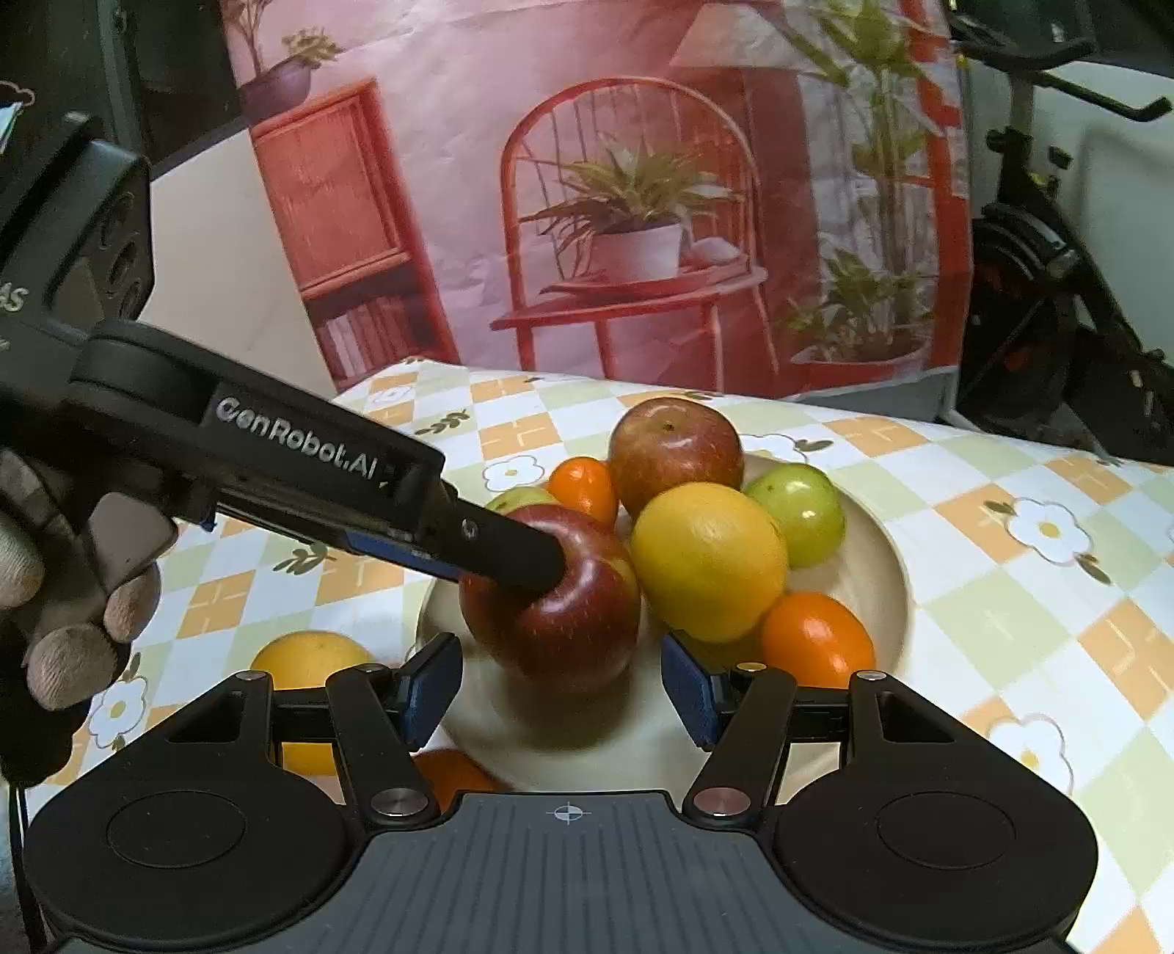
When you look at this picture and think about how far things are from the camera, which would you say is nearer, the apple near x=670, y=442 or the yellow fruit near x=706, y=551? Answer in a sentence. -> The yellow fruit is nearer.
10 centimetres: is the yellow fruit near x=706, y=551 wider than that? (Y/N) -> N
Estimate the camera's range to the orange near x=813, y=637. Answer in a sentence. -> I'd say 16.0 centimetres.
